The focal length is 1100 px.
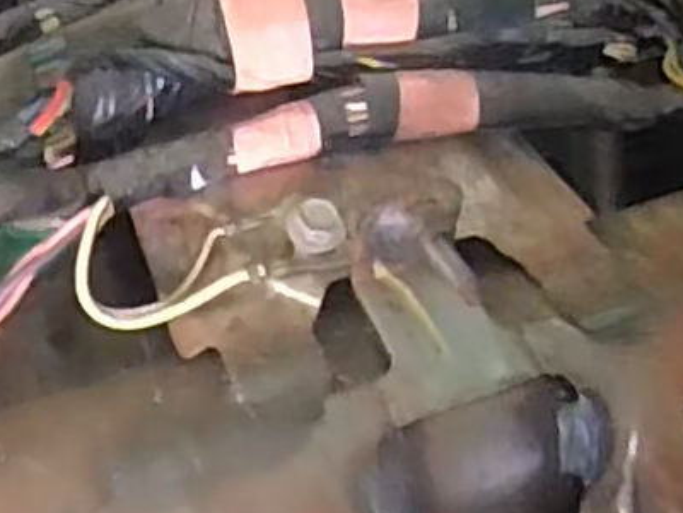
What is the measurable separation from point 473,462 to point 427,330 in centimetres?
3.0

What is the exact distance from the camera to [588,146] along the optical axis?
17.42 inches

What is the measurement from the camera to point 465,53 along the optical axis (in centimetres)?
28.5

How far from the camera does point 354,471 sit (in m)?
0.24

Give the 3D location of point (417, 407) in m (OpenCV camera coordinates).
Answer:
(0.015, 0.032, 0.242)

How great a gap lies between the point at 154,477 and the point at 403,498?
2.13 inches

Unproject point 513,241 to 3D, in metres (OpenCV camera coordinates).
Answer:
(0.040, -0.004, 0.276)

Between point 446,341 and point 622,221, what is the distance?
0.230 ft

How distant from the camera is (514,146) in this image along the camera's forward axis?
0.30 meters

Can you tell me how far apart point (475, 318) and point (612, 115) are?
0.08 m

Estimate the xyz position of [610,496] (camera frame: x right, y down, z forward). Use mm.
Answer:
(59, 54, 263)

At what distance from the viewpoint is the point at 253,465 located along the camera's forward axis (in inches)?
9.00

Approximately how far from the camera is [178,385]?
23.9cm

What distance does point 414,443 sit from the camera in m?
0.24

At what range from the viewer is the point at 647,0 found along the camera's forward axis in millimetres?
303

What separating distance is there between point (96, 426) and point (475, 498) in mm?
84

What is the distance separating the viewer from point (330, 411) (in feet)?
0.78
